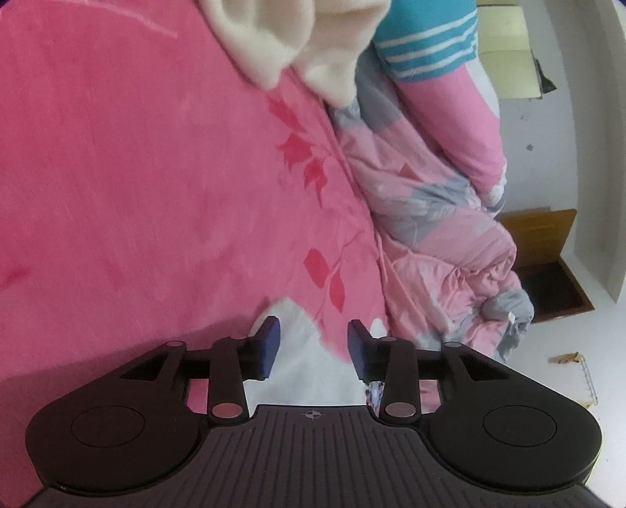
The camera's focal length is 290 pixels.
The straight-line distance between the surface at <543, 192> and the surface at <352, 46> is 2.66 m.
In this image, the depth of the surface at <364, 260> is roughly 0.45 m.
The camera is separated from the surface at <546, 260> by 2.19 m.
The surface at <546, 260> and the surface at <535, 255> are 0.20 m apart.
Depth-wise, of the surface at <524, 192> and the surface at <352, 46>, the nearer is the surface at <352, 46>.
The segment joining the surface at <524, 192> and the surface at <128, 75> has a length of 2.78 m.
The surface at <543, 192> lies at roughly 1.97 m from the camera.
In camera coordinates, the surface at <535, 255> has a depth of 2.17 m.
